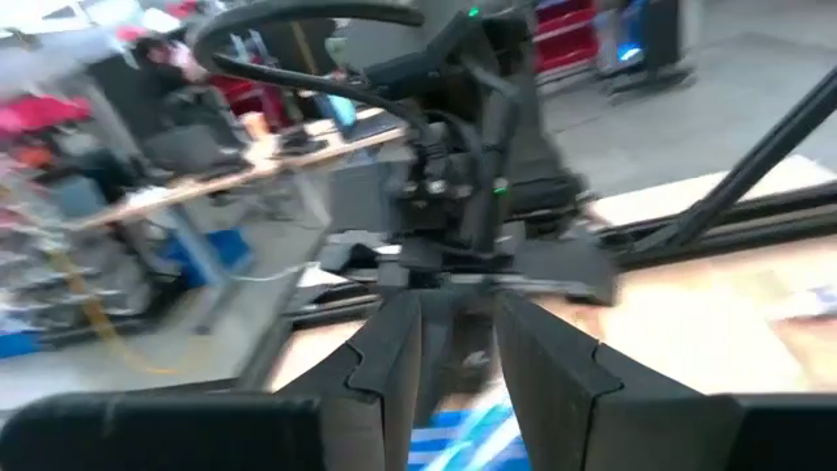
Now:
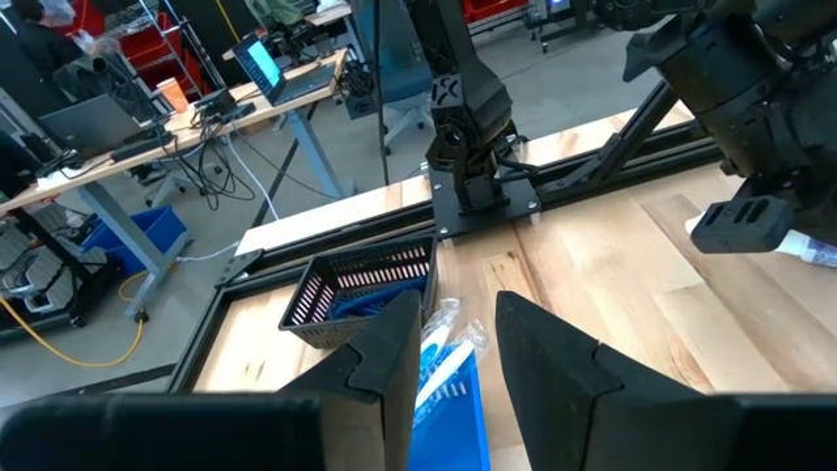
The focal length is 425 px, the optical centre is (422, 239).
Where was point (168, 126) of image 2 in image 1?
[249, 155]
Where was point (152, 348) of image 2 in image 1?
[208, 361]
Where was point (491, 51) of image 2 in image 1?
[556, 101]
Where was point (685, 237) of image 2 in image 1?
[781, 317]
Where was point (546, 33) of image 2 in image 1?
[616, 85]
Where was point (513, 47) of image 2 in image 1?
[579, 98]
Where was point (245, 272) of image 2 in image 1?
[313, 304]
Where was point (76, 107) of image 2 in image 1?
[174, 133]
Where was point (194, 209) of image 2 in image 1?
[263, 233]
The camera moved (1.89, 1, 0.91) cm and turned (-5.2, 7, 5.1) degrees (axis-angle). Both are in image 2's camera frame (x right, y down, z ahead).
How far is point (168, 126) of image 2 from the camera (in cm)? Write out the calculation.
Match in image 1: (249, 155)
Lens distortion: small
With the camera's turn undone = (249, 155) rotated by (5.2, -7, -5.1) degrees = (171, 127)
Parallax in x = 171 - 168 = 3 px, too small to triangulate
Estimated depth ≈ 195.0 cm
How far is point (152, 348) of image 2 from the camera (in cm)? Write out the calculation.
Match in image 1: (208, 361)
Lens distortion: small
With the camera's turn undone = (208, 361) rotated by (5.2, -7, -5.1) degrees = (156, 349)
Parallax in x = 156 - 152 = 4 px, too small to triangulate
Estimated depth ≈ 202.4 cm
